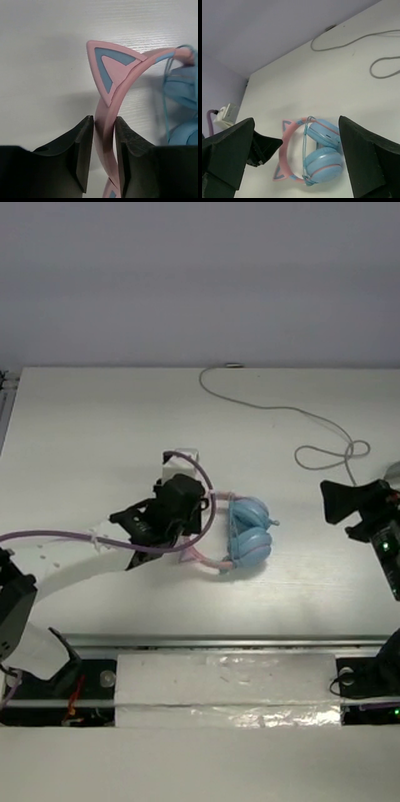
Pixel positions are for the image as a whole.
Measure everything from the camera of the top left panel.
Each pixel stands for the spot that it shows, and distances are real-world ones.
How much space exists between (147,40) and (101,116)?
0.497 feet

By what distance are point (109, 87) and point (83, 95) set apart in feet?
0.34

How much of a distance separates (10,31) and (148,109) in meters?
0.21

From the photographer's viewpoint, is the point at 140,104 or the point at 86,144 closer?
the point at 86,144

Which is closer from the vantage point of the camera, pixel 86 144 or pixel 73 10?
pixel 86 144

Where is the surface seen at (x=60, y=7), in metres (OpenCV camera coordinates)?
(-0.052, -0.125, 0.224)

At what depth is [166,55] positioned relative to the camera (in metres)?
0.14

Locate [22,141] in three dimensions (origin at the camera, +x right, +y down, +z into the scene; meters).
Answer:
(-0.101, 0.056, 0.220)

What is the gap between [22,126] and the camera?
0.721ft

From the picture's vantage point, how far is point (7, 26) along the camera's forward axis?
22.0cm

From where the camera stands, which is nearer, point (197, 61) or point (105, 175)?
point (197, 61)

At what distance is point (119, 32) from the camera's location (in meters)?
0.23

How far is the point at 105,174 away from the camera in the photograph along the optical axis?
224 mm

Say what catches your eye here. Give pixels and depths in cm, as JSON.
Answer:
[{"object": "pink headband", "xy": [119, 88], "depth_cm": 12.4}]

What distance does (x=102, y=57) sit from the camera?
0.398 ft

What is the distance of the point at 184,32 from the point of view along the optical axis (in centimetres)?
23.1

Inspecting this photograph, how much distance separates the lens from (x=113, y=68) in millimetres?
123
